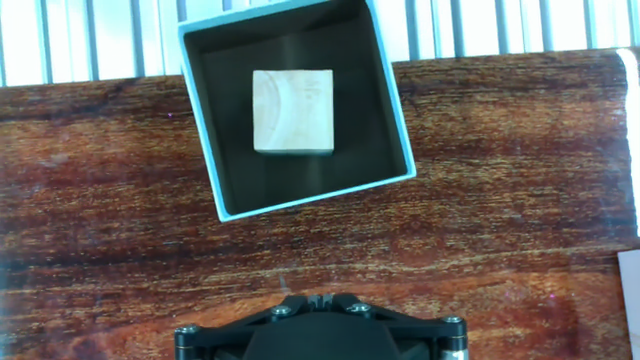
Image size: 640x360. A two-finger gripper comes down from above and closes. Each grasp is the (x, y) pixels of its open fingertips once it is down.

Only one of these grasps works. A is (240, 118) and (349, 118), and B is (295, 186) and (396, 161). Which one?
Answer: A

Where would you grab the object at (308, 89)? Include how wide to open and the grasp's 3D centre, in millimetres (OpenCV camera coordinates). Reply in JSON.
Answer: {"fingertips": [[245, 116], [344, 116]], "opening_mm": 80, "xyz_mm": [-23, -56, 366]}

